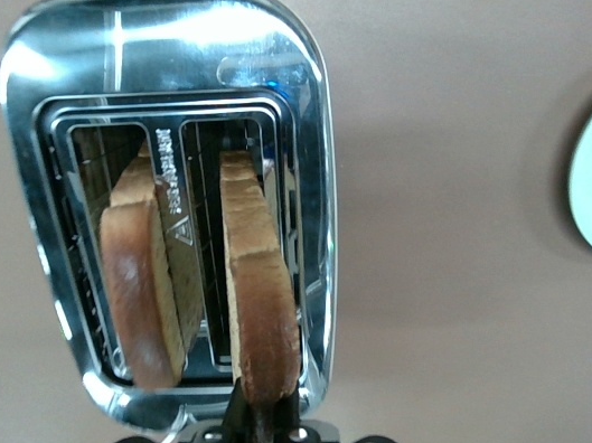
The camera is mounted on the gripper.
From the viewpoint of this photo, the surface at 476,179 is 39.3 centimeters away.
Compared with the surface at 68,43, the surface at 213,330 is farther from the lens by 6.2 centimeters.
Of the surface at 190,318 and the surface at 128,337, nearest the camera position is the surface at 128,337.
